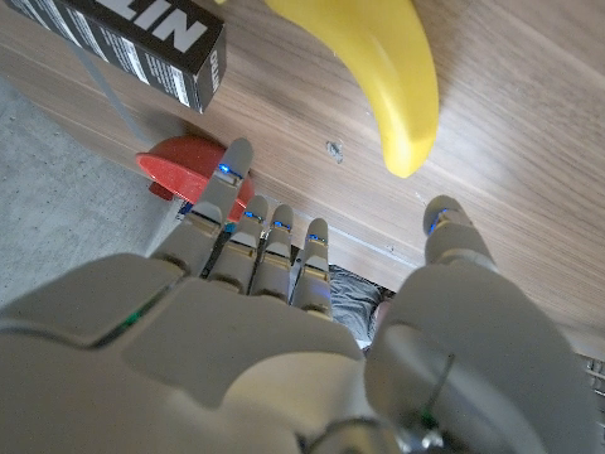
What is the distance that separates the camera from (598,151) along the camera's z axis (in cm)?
14.9

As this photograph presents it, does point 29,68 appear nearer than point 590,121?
No

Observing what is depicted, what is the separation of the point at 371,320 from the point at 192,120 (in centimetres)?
164.3

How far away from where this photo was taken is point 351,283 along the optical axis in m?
1.712

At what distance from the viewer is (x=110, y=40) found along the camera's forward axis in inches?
7.06

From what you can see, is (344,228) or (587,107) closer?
(587,107)

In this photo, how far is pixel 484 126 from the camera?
16.8cm

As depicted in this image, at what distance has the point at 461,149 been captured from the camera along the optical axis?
19.2 centimetres

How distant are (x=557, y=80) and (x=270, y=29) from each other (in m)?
0.157

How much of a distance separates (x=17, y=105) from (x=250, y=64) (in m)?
0.541

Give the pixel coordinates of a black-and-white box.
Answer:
[126,30]

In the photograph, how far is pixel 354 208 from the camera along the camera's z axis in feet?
1.176

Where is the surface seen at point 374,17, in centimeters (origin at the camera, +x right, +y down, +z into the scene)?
(3.1, -8.1, 11.7)

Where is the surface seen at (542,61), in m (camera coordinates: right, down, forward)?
(0.112, -0.072, 0.124)

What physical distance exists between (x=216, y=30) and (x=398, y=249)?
13.66 inches

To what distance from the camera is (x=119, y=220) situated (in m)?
0.944

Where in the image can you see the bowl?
(183, 175)

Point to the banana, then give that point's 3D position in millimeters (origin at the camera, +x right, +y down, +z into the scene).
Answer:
(381, 73), at (37, -66, 130)

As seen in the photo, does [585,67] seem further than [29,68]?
No

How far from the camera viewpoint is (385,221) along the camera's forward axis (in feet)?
1.167
